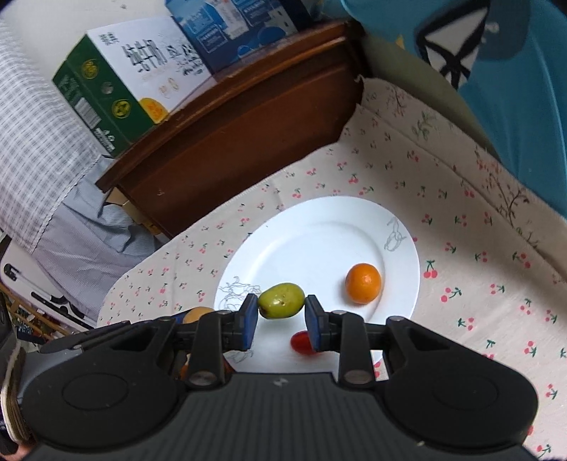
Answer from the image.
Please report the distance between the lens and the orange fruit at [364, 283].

7.3 inches

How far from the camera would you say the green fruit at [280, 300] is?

5.6 inches

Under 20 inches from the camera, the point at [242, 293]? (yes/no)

yes

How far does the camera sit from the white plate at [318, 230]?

10.9 inches

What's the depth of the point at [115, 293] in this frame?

16.7 inches

